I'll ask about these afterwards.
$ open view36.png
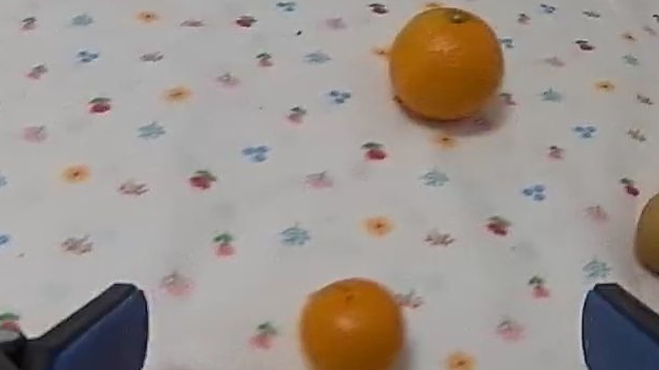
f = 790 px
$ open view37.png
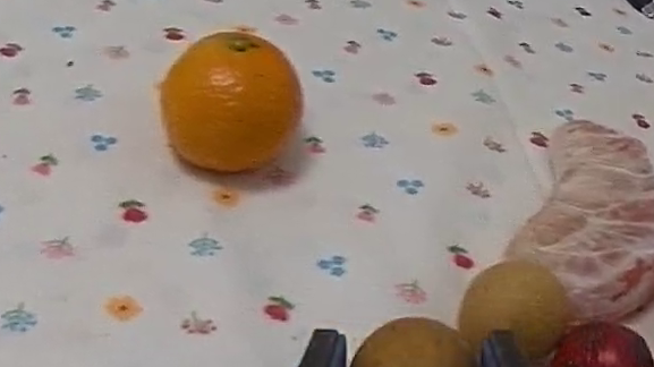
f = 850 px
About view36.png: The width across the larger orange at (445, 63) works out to 0.04 m.
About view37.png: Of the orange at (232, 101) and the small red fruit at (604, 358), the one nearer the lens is the small red fruit.
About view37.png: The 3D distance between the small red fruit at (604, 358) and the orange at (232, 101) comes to 0.11 m.
